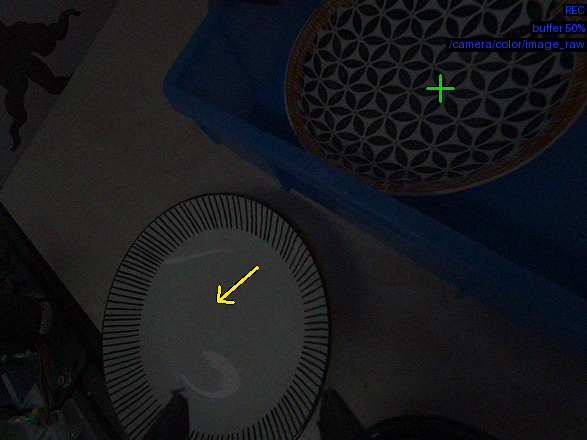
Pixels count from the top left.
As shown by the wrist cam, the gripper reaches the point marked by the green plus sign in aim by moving up.
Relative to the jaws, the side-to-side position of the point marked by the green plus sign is 15.5 cm right.
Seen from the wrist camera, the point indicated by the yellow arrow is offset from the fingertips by 3.0 cm left.
